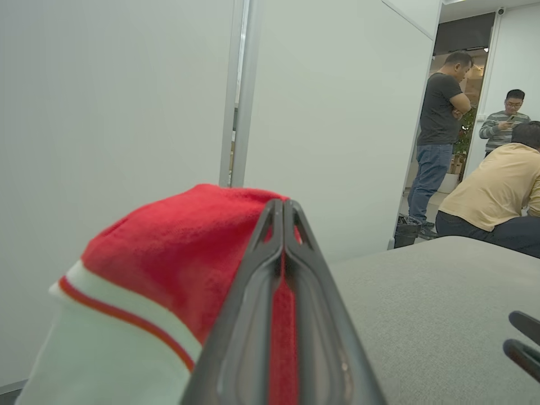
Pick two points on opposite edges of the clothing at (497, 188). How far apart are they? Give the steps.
Real size ≈ 44.2 cm
Edges: (489, 153), (505, 222)
Apparent size = sqrt((505 - 489)^2 + (222 - 153)^2) = 71 px
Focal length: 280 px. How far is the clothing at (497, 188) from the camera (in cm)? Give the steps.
Distance = focal length * real size / apparent size = 280 * 44.2 / 71 = 174.3 cm
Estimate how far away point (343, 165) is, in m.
1.098
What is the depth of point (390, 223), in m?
1.439
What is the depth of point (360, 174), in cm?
118.4
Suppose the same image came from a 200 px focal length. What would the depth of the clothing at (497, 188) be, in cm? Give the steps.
Distance = focal length * real size / apparent size = 200 * 44.2 / 71 = 124.5 cm
